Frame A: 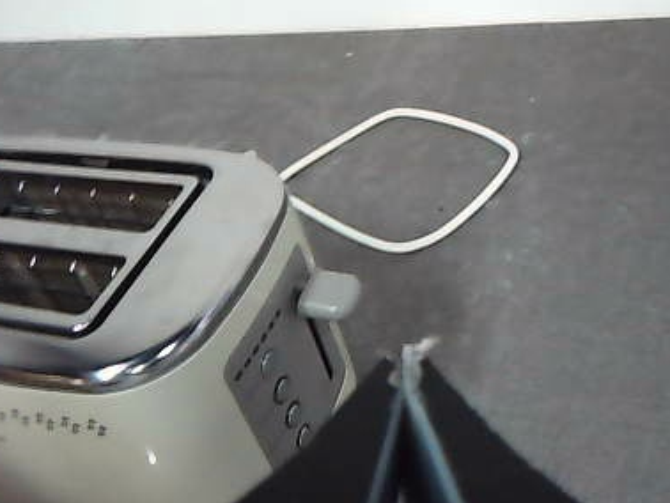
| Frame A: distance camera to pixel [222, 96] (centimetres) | 83 |
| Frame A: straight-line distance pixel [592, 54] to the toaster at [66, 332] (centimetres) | 56 |
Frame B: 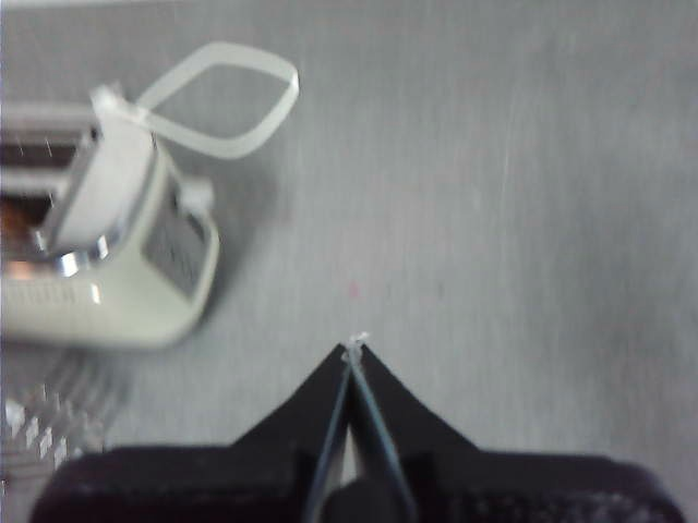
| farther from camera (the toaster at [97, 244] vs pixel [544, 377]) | pixel [544, 377] |
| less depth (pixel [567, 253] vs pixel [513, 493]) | pixel [513, 493] |
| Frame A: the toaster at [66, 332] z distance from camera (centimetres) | 35 |
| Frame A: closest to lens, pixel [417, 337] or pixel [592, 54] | pixel [417, 337] |
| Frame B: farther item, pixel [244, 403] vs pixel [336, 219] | pixel [336, 219] |
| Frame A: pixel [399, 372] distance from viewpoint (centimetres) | 12 |
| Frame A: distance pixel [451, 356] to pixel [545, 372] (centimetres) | 6 |
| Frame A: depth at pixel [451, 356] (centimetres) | 52 |
